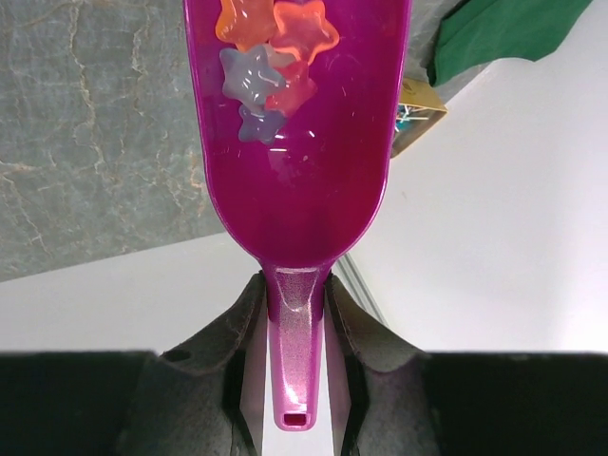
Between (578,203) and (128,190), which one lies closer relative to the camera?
(128,190)

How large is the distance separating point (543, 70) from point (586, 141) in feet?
0.389

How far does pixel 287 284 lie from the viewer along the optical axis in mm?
131

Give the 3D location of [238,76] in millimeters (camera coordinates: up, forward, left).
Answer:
(42, 101, 17)

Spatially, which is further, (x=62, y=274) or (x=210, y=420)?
(x=62, y=274)

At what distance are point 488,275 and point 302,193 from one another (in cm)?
62.8

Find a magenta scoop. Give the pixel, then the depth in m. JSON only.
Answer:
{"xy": [304, 171], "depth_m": 0.115}

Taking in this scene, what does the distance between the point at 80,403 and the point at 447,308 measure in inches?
29.92

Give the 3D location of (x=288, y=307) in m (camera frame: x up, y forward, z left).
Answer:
(-0.028, 0.134, 0.005)

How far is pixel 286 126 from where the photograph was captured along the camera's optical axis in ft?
0.354

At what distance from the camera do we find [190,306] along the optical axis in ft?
2.027

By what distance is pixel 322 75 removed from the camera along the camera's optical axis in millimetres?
101

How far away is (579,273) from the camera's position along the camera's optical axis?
549mm

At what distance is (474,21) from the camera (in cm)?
40.3

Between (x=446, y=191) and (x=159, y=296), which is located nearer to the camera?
(x=159, y=296)

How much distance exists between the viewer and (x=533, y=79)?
1.792ft

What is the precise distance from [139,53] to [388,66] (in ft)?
0.779

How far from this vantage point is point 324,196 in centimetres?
11.9
